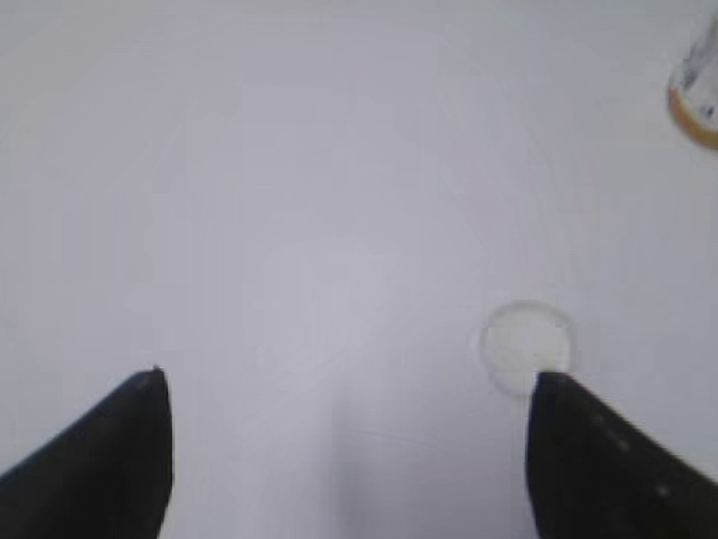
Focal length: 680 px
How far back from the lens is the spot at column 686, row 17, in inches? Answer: 12.4 in.
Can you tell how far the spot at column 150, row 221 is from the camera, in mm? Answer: 311 mm.
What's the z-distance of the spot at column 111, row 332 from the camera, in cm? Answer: 30.1 cm.
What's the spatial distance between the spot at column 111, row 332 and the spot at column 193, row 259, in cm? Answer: 4.8 cm.
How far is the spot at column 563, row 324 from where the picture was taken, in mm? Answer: 286 mm.
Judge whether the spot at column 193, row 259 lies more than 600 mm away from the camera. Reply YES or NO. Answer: NO.
